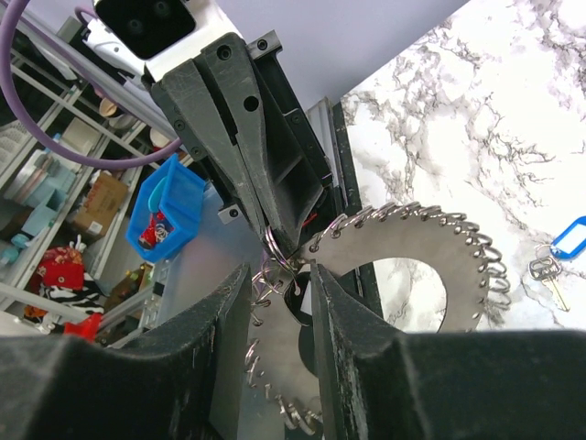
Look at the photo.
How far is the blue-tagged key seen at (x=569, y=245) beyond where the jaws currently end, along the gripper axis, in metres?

0.108 metres

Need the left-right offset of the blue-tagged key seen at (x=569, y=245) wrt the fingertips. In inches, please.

right by 10.0 inches

